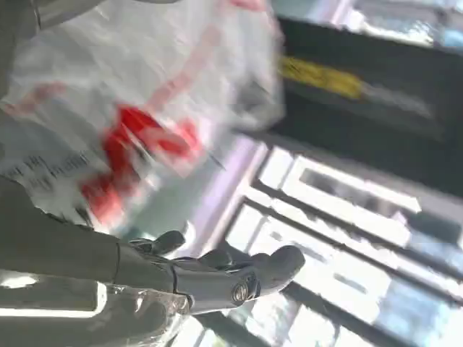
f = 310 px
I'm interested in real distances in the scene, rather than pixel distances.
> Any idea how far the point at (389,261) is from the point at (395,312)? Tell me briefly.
About 0.33 m apart.
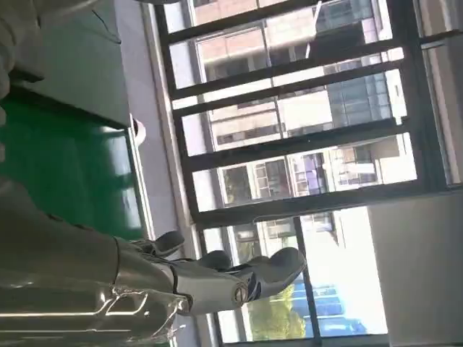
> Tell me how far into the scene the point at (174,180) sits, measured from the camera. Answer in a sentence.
I'd say 2.60 m.
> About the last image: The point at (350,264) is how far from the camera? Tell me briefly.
Approximately 2.49 m.
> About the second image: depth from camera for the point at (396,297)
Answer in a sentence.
I'd say 2.27 m.
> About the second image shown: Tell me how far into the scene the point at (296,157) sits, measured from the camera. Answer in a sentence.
The camera is 2.52 m from the point at (296,157).
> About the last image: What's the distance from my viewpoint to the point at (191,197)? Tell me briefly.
About 2.64 m from the camera.
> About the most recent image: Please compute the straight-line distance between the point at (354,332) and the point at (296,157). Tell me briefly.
About 1.45 m apart.
